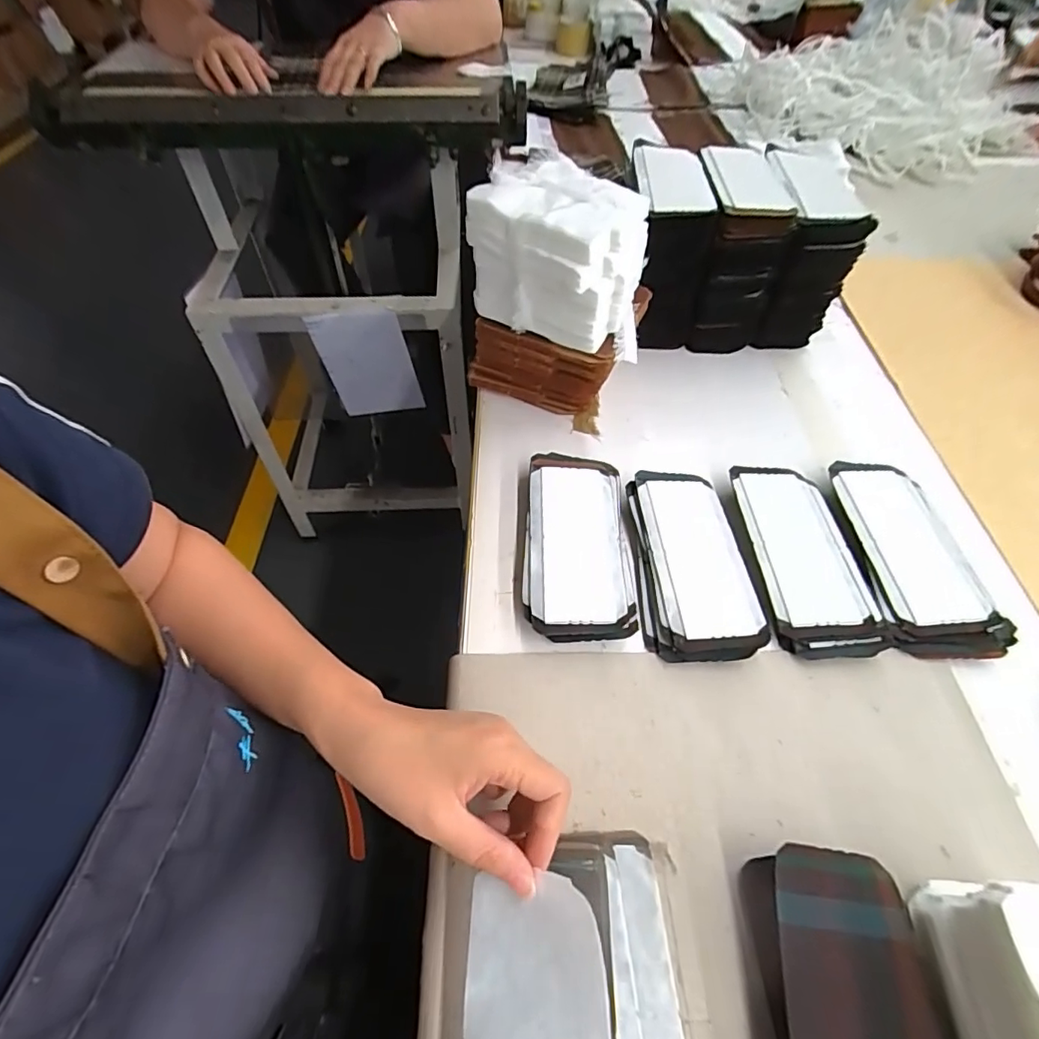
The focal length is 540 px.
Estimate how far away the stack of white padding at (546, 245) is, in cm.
47.3
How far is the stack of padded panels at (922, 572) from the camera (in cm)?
44.4
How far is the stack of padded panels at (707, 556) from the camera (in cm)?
43.8
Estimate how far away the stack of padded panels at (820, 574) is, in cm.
44.6
